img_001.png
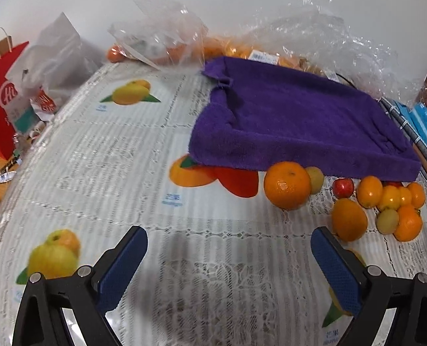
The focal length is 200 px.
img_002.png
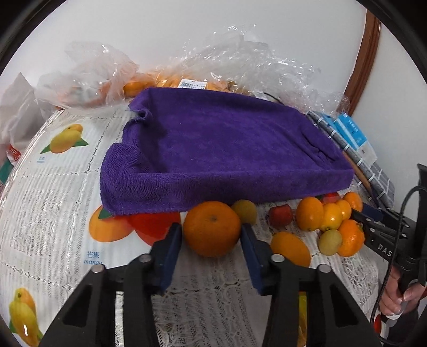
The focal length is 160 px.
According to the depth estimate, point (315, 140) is 26.8 cm from the camera.
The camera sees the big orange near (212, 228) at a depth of 10.3 cm.
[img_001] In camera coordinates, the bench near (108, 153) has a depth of 18.7 cm.
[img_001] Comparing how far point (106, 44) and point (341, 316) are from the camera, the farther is point (106, 44).
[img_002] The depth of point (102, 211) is 12.0 cm.
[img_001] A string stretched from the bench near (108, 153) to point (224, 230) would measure 13.7 cm.
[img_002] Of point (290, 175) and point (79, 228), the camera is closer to point (79, 228).
